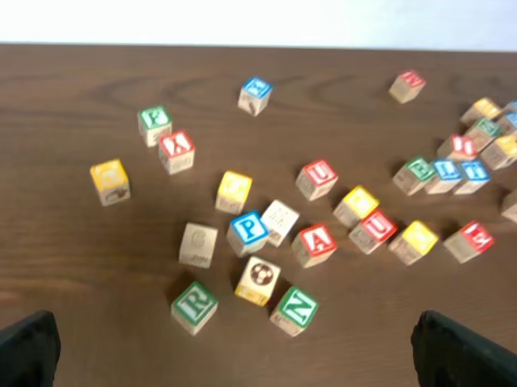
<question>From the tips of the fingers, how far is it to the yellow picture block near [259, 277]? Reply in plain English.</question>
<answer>Right now, the yellow picture block near [259, 277] is 0.240 m from the gripper tips.</answer>
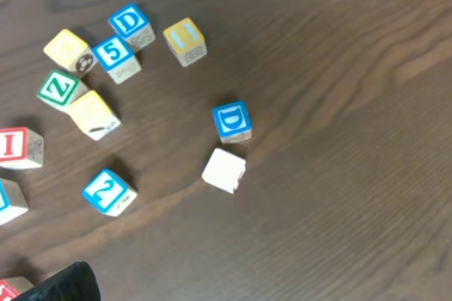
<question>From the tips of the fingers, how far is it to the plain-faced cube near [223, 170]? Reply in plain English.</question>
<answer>Right now, the plain-faced cube near [223, 170] is 0.268 m from the gripper tips.</answer>
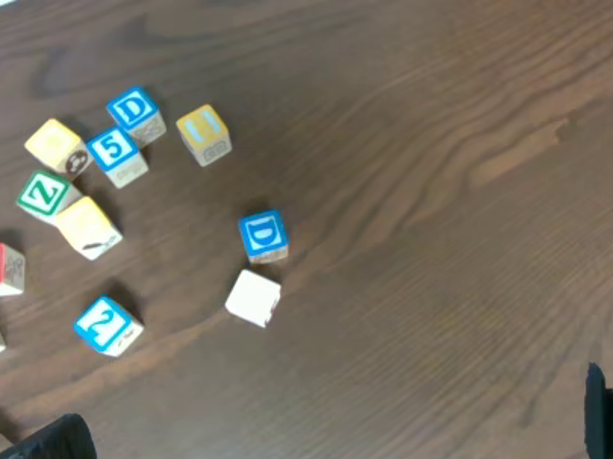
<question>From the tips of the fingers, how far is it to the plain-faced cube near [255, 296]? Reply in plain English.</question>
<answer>Right now, the plain-faced cube near [255, 296] is 0.268 m from the gripper tips.</answer>
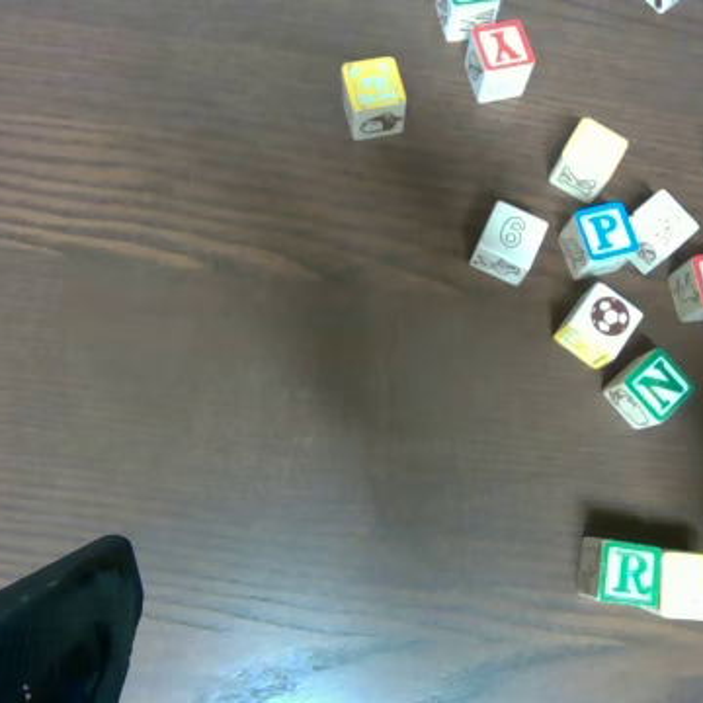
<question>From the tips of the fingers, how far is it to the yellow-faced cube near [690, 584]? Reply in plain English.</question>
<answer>Right now, the yellow-faced cube near [690, 584] is 0.250 m from the gripper tips.</answer>
